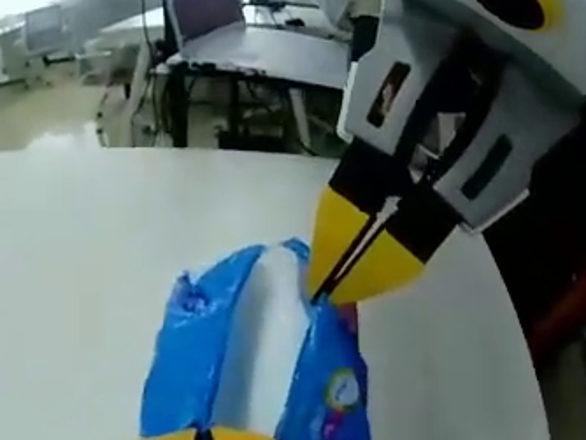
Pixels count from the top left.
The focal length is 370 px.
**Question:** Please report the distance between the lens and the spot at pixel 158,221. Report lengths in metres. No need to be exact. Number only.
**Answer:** 0.37

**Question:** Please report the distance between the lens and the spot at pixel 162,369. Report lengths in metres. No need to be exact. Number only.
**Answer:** 0.13

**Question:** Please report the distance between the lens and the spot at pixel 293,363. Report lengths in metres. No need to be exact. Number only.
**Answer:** 0.13

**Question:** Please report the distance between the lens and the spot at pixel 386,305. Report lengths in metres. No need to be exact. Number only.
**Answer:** 0.32

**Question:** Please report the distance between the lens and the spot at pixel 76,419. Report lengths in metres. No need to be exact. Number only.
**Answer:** 0.19

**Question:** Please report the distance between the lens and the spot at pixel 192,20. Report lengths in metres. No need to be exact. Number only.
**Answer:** 0.52

